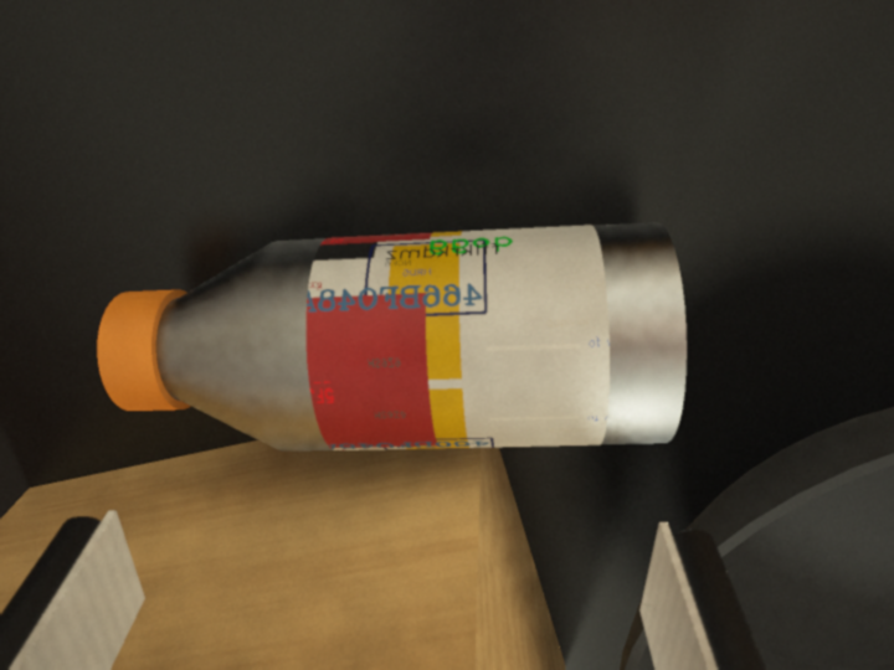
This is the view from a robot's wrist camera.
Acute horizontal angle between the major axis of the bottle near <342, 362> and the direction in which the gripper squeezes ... 4°
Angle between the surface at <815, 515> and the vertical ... 90°
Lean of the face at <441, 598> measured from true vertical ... 0°
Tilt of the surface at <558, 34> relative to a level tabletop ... 0°
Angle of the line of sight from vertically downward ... 27°
